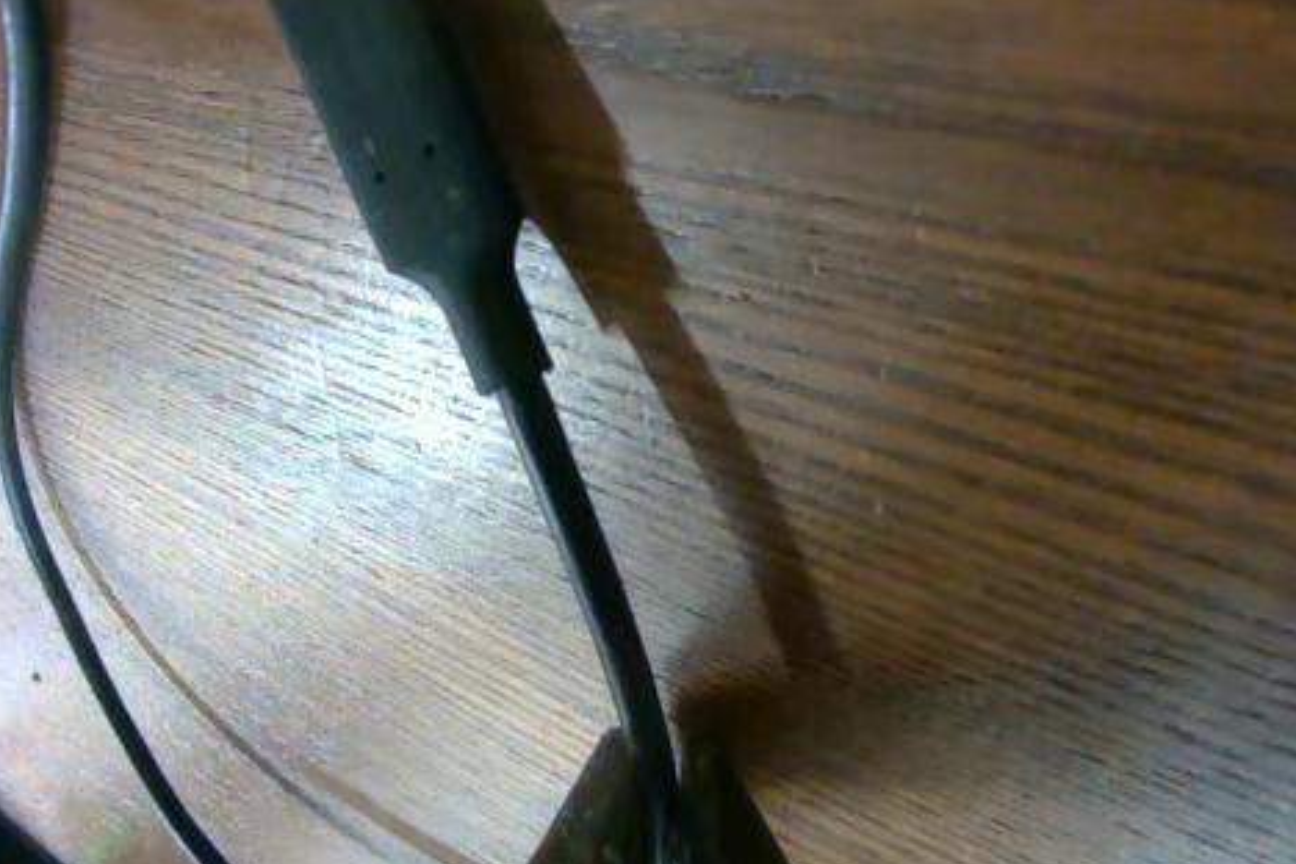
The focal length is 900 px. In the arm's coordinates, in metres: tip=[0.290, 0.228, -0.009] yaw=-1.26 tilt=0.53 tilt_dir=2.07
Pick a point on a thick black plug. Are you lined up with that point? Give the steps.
Thick black plug: at (383, 76)
Spot straight below the gripper: (689, 750)
Error right in the picture ≈ -0.021 m
Error up in the picture ≈ 0.068 m
Picture right, in the arm's axes = (cos(yaw), sin(yaw)) = (cos(-1.26), sin(-1.26)) = (0.306, -0.952)
Picture up, in the arm's axes = (-sin(yaw), cos(yaw)) = (0.952, 0.306)
Move = error right × picture right + error up × picture up = -0.021 × (0.306, -0.952) + 0.068 × (0.952, 0.306) = (0.058, 0.041) m
Goal = tip + move = (0.290, 0.228) + (0.058, 0.041) = (0.348, 0.269) m
Length of the move = √(0.058² + 0.041²) = 0.071 m
Lined up (within 0.02 m)? 0.071 ≥ 0.02, so no
